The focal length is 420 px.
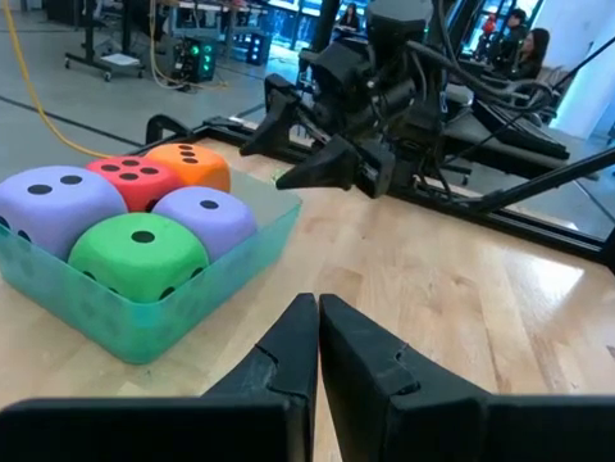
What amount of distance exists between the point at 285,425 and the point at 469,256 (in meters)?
0.618

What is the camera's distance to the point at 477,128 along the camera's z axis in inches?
43.07

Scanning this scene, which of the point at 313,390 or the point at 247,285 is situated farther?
the point at 247,285

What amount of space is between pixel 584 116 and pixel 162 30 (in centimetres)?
480.4

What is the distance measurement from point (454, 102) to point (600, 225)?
2.740 m

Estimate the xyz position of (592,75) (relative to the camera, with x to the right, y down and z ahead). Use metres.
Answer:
(3.126, -1.713, 4.769)

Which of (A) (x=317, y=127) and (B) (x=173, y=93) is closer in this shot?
(A) (x=317, y=127)

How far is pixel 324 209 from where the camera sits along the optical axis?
0.621 metres

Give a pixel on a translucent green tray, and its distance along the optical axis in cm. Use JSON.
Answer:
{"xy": [212, 289], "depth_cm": 34.8}

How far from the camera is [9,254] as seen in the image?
0.298m

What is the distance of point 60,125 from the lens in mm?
2744

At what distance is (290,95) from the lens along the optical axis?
1.466ft

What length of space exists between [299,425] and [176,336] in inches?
12.28

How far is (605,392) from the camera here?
16.39 inches

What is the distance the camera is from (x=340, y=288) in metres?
0.454

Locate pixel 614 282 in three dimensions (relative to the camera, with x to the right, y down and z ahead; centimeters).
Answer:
(45.8, 7.8, 64.8)

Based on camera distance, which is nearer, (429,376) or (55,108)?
(429,376)

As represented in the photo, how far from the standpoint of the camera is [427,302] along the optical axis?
1.561 feet
